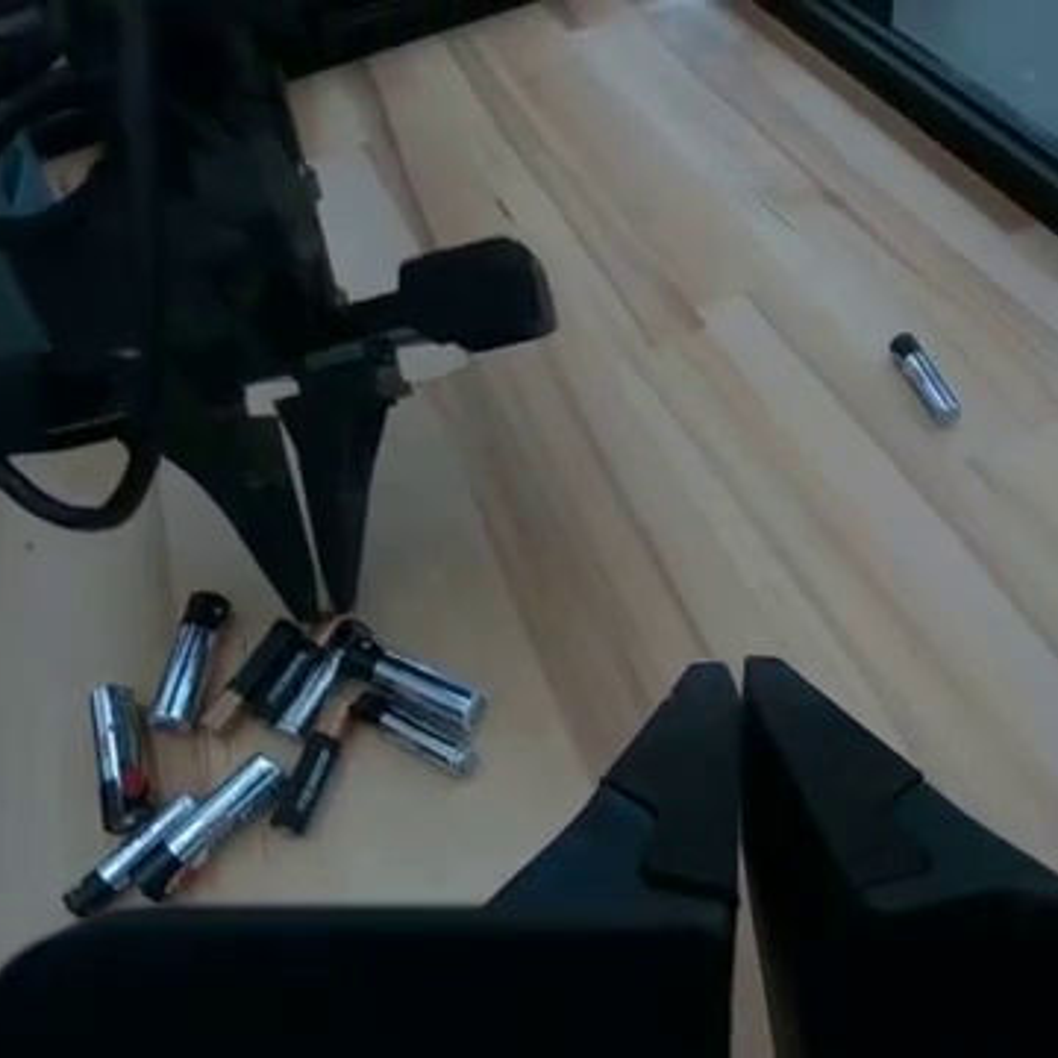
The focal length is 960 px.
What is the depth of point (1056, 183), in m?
0.409
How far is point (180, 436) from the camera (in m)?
0.278
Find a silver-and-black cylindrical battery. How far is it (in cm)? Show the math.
Pixel: (189, 659)
Endpoints: (169, 729), (213, 595)
Apparent span = √((213 − 169)² + (729 − 595)²) = 141 px
True span ≈ 4.9 cm
Distance = focal length × true span ÷ apparent span = 960 × 4.9 ÷ 141 = 33.4 cm
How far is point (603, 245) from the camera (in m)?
0.444
